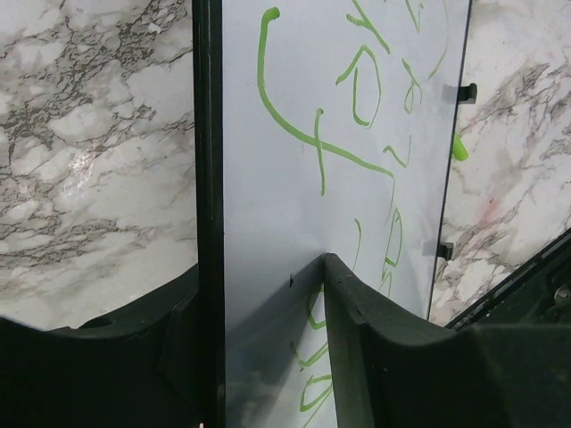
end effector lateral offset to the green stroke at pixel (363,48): right by 3.8 cm
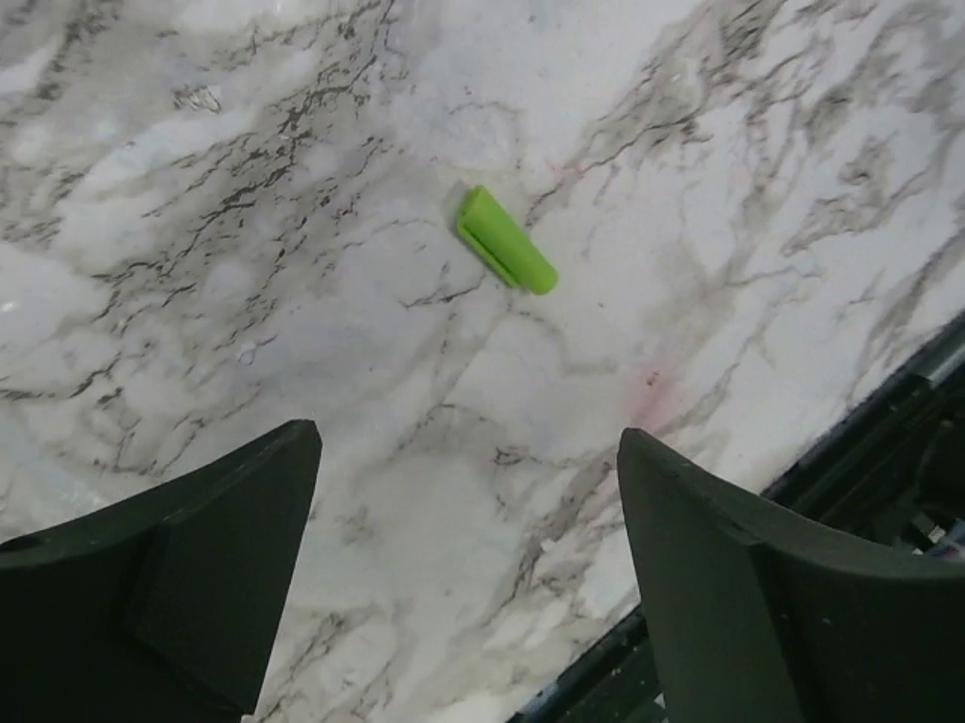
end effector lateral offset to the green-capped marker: right by 0.6 cm
